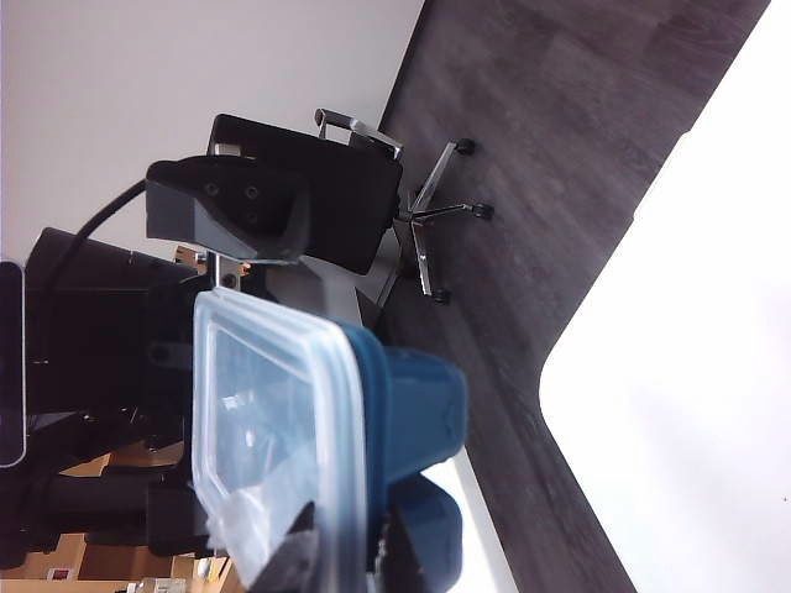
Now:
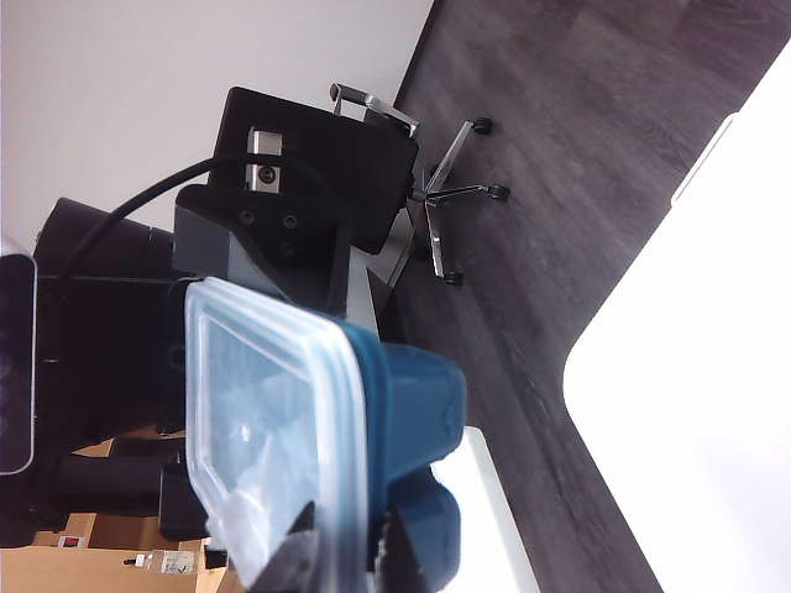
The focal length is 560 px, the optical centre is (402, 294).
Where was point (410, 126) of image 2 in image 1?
[395, 148]
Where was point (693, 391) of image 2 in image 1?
[658, 393]
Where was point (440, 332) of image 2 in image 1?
[429, 351]
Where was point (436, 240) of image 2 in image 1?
[423, 258]
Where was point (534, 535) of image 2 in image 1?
[527, 551]
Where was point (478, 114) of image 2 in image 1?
[461, 135]
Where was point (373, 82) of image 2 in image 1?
[359, 107]
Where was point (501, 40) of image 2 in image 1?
[480, 63]
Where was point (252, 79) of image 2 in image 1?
[238, 106]
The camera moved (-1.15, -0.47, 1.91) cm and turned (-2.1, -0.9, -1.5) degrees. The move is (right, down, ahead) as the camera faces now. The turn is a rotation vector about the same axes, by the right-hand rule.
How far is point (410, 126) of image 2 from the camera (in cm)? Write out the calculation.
Same point in image 1: (395, 148)
Lens distortion: small
Without the rotation = (395, 148) rotated by (2.1, 0.9, 1.5) degrees = (408, 126)
Disparity in x = 408 - 410 = -2 px, too small to triangulate
Depth ≈ 213.6 cm
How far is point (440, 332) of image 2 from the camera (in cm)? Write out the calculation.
Same point in image 1: (429, 351)
Lens distortion: small
Without the rotation = (429, 351) rotated by (2.1, 0.9, 1.5) degrees = (436, 331)
Disparity in x = 436 - 440 = -4 px, too small to triangulate
Depth ≈ 229.1 cm
